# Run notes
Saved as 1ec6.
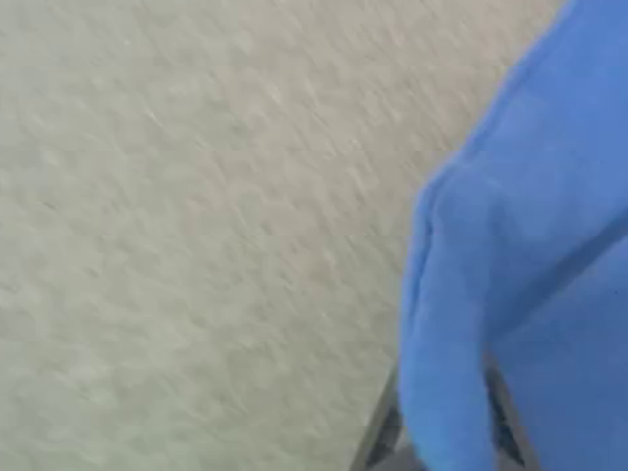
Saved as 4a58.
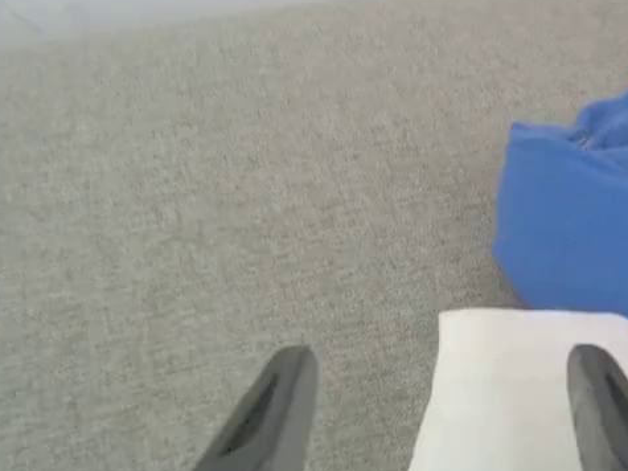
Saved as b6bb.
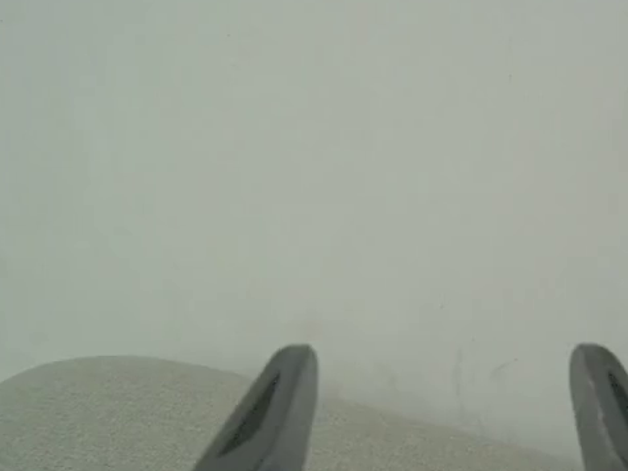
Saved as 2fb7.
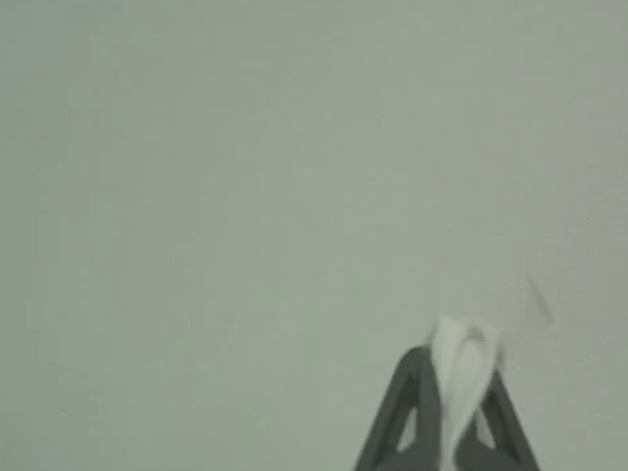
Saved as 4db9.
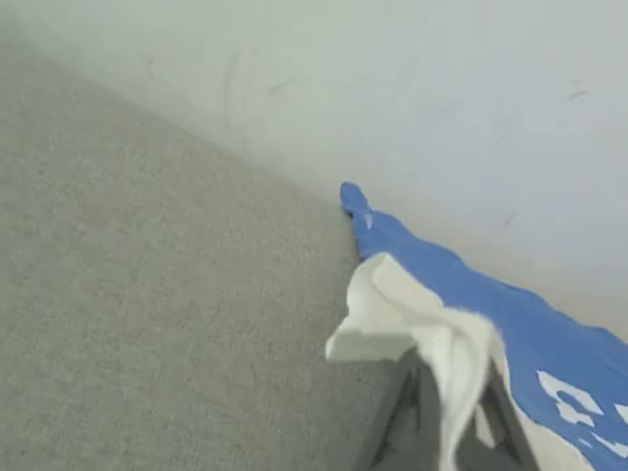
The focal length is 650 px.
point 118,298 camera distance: 31.1 centimeters
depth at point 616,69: 46.9 centimeters
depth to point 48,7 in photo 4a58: 37.9 centimeters
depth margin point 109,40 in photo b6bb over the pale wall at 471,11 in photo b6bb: 12.0 centimeters
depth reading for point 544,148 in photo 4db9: 52.5 centimeters
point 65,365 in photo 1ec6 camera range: 12.2 centimeters
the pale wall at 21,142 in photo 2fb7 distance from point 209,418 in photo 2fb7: 10.1 centimeters
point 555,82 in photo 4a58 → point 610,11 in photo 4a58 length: 6.4 centimeters
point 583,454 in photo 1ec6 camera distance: 9.4 centimeters
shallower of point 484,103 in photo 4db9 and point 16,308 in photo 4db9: point 16,308 in photo 4db9
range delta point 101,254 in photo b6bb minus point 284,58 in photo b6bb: 12.7 centimeters
